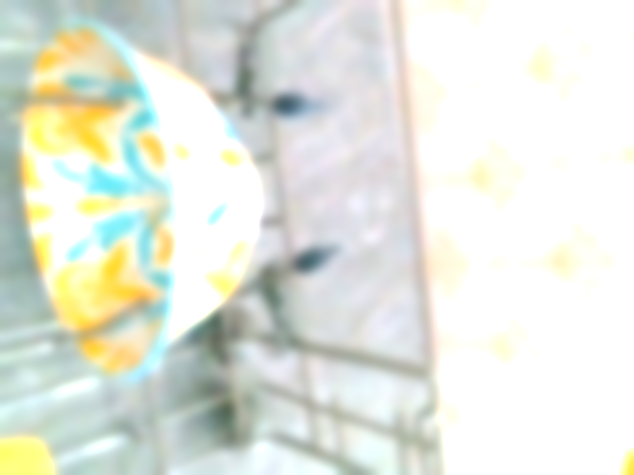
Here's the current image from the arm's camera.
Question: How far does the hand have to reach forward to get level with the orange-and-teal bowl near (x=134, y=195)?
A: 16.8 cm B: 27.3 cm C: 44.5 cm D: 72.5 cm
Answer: A: 16.8 cm

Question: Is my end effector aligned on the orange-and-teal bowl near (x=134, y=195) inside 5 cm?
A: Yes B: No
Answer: B: No

